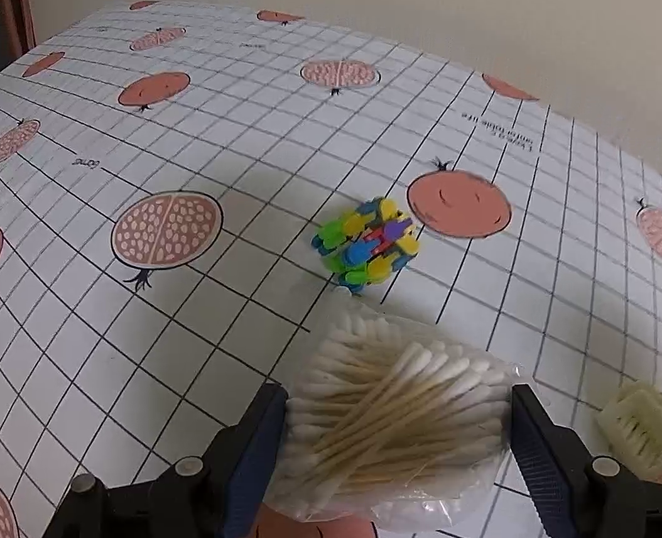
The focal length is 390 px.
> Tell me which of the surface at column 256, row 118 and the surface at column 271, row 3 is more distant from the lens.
The surface at column 271, row 3.
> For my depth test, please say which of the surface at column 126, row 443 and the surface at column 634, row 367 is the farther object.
The surface at column 634, row 367.
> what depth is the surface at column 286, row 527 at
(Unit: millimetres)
About 131 millimeters.
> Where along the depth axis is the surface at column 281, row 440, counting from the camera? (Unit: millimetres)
About 101 millimeters.
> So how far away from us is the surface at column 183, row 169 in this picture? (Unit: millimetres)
About 242 millimeters.
